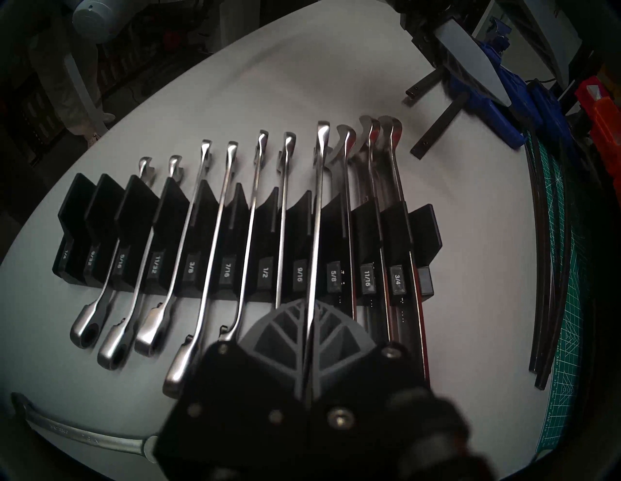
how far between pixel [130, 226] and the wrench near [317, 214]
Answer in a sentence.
The real-world distance between pixel [130, 226] and the wrench near [317, 214] is approximately 9.9cm.
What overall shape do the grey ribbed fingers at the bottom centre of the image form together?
A rounded fan shape
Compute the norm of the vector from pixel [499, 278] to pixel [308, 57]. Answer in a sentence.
Pixel [308, 57] lies at a distance from pixel [499, 278] of about 30.8cm.
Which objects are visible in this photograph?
A row of metal wrenches in a black labelled rack, a pale table, blue and red tools, dark strips and a green gridded mat are visible.
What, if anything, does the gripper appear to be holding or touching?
A metal wrench
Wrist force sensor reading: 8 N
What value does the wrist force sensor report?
8 N
